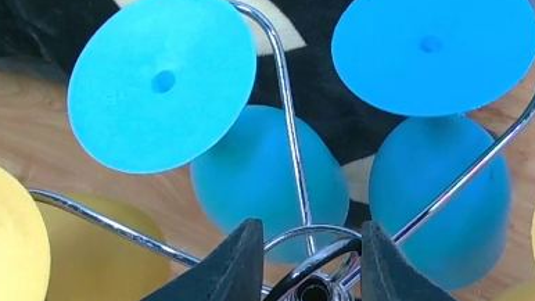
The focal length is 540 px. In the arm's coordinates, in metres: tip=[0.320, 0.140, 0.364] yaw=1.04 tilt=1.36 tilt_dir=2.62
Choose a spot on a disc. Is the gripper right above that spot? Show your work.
Disc: at (437, 42)
Going straight down, the gripper lands at: (316, 252)
Gap right in the image: about 0.044 m
Gap up in the image: about 0.079 m
Image right, in the arm's axes = (cos(yaw), sin(yaw)) = (cos(1.04), sin(1.04)) = (0.506, 0.862)
Image up, in the arm's axes = (-sin(yaw), cos(yaw)) = (-0.862, 0.506)
Move = gap right * image right + gap up * image up = 0.044 * (0.506, 0.862) + 0.079 * (-0.862, 0.506) = (-0.046, 0.078) m
New position = tip + move = (0.320, 0.140) + (-0.046, 0.078) = (0.274, 0.218) m
Length of the move = sqrt((-0.046)^2 + 0.078^2) = 0.091 m
Lined up (within 0.02 m)? 0.091 >= 0.02, so no
